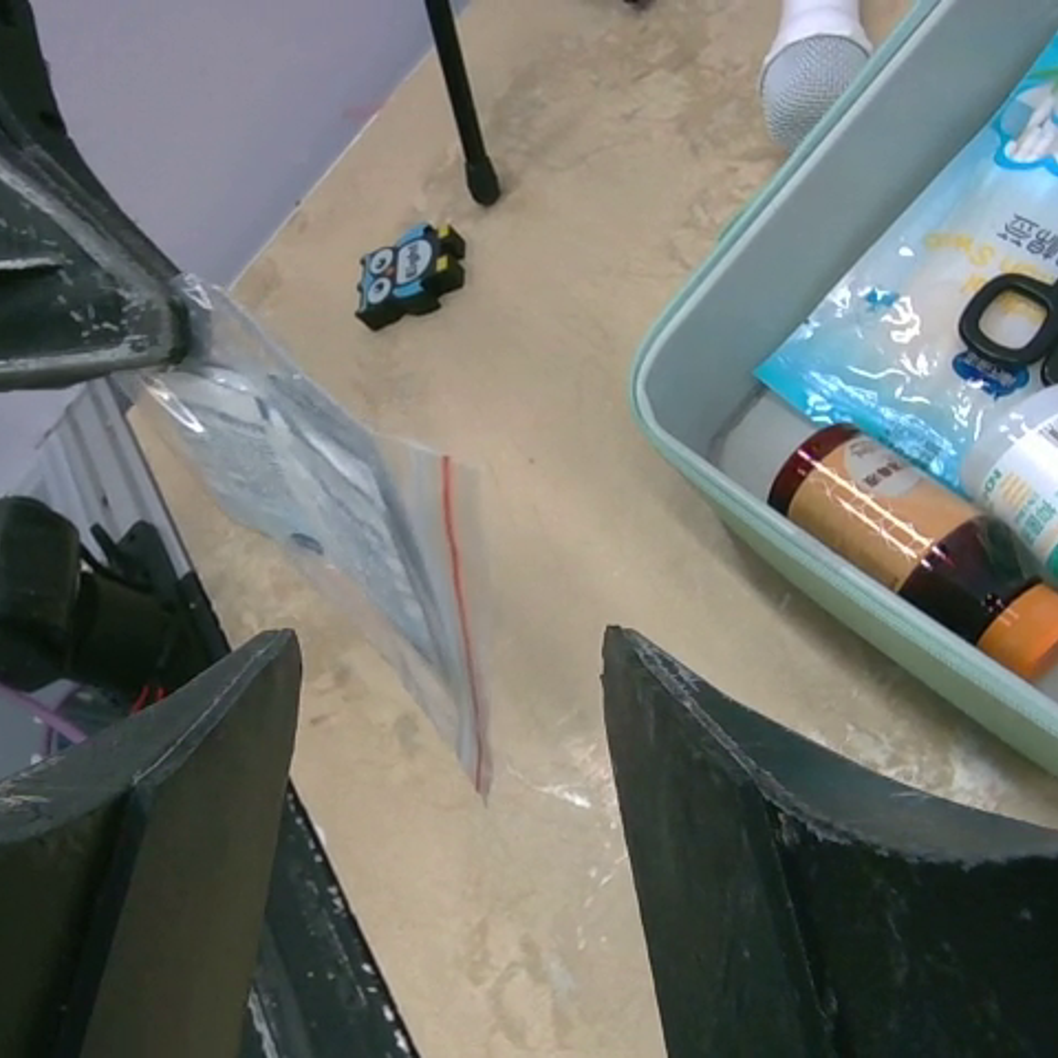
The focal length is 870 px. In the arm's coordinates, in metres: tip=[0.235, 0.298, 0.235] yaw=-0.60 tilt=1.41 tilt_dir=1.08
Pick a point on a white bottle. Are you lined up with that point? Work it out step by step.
White bottle: at (1050, 468)
Where the gripper would land if lowered straight down: (794, 837)
Offset right in the picture: about 0.106 m
Offset up in the picture: about 0.087 m
Picture right, in the arm's axes = (cos(yaw), sin(yaw)) = (cos(-0.60), sin(-0.60)) = (0.825, -0.565)
Picture up, in the arm's axes = (-sin(yaw), cos(yaw)) = (0.565, 0.825)
Move = offset right * picture right + offset up * picture up = 0.106 * (0.825, -0.565) + 0.087 * (0.565, 0.825) = (0.137, 0.012) m
New position = tip + move = (0.235, 0.298) + (0.137, 0.012) = (0.372, 0.310) m
Length of the move = sqrt(0.137^2 + 0.012^2) = 0.138 m
Lined up (within 0.02 m)? 0.138 >= 0.02, so no
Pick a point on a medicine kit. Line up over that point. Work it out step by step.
Medicine kit: at (889, 380)
Where the gripper would land if lowered straight down: (794, 837)
Offset right in the picture: about 0.071 m
Offset up in the picture: about 0.154 m
Picture right, in the arm's axes = (cos(yaw), sin(yaw)) = (cos(-0.60), sin(-0.60)) = (0.825, -0.565)
Picture up, in the arm's axes = (-sin(yaw), cos(yaw)) = (0.565, 0.825)
Move = offset right * picture right + offset up * picture up = 0.071 * (0.825, -0.565) + 0.154 * (0.565, 0.825) = (0.146, 0.087) m
New position = tip + move = (0.235, 0.298) + (0.146, 0.087) = (0.381, 0.385) m
Length of the move = sqrt(0.146^2 + 0.087^2) = 0.170 m
Already lined up (within 0.02 m)? 0.170 >= 0.02, so no
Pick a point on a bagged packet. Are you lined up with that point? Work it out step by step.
Bagged packet: at (1045, 177)
Where the gripper would land if lowered straight down: (794, 837)
Offset right in the picture: about 0.139 m
Offset up in the picture: about 0.211 m
Picture right, in the arm's axes = (cos(yaw), sin(yaw)) = (cos(-0.60), sin(-0.60)) = (0.825, -0.565)
Picture up, in the arm's axes = (-sin(yaw), cos(yaw)) = (0.565, 0.825)
Move = offset right * picture right + offset up * picture up = 0.139 * (0.825, -0.565) + 0.211 * (0.565, 0.825) = (0.234, 0.096) m
New position = tip + move = (0.235, 0.298) + (0.234, 0.096) = (0.469, 0.394) m
Length of the move = sqrt(0.234^2 + 0.096^2) = 0.253 m
Lined up (within 0.02 m)? 0.253 >= 0.02, so no
